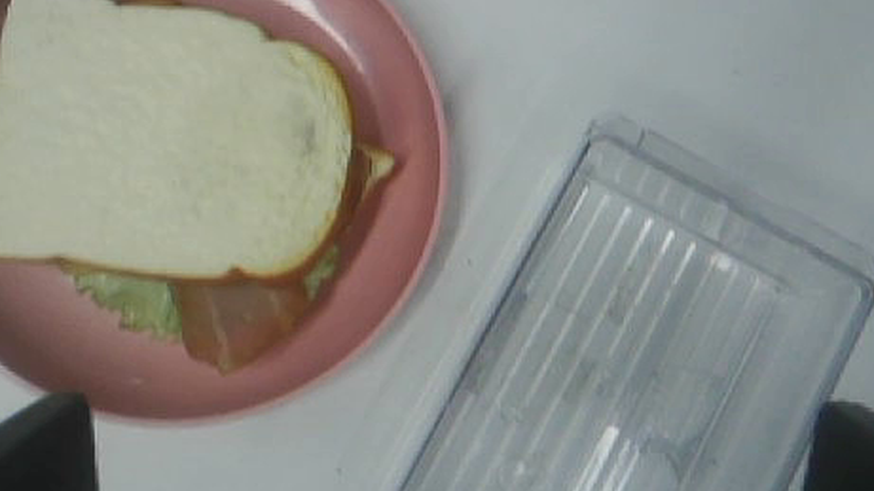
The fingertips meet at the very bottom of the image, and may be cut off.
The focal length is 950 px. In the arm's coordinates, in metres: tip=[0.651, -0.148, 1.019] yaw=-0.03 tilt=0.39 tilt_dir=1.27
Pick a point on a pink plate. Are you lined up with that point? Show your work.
Pink plate: pixel (387, 65)
Going straight down, the gripper lands at: (367, 303)
Error right in the picture ≈ 0.008 m
Error up in the picture ≈ 0.098 m
Picture right, in the arm's axes = (cos(yaw), sin(yaw)) = (cos(-0.03), sin(-0.03)) = (1.000, -0.030)
Picture up, in the arm's axes = (-sin(yaw), cos(yaw)) = (0.030, 1.000)
Move = error right × picture right + error up × picture up = 0.008 × (1.000, -0.030) + 0.098 × (0.030, 1.000) = (0.011, 0.098) m
Goal = tip + move = (0.651, -0.148) + (0.011, 0.098) = (0.662, -0.050) m
Distance to move = √(0.011² + 0.098²) = 0.099 m
Lined up (within 0.02 m)? 0.099 ≥ 0.02, so no
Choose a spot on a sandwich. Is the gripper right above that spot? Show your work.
Sandwich: pixel (152, 152)
Going straight down, the gripper lands at: (367, 303)
Error right in the picture ≈ -0.078 m
Error up in the picture ≈ 0.057 m
Picture right, in the arm's axes = (cos(yaw), sin(yaw)) = (cos(-0.03), sin(-0.03)) = (1.000, -0.030)
Picture up, in the arm's axes = (-sin(yaw), cos(yaw)) = (0.030, 1.000)
Move = error right × picture right + error up × picture up = -0.078 × (1.000, -0.030) + 0.057 × (0.030, 1.000) = (-0.076, 0.059) m
Goal = tip + move = (0.651, -0.148) + (-0.076, 0.059) = (0.575, -0.089) m
Distance to move = √((-0.076)² + 0.059²) = 0.096 m
Lined up (within 0.02 m)? 0.096 ≥ 0.02, so no
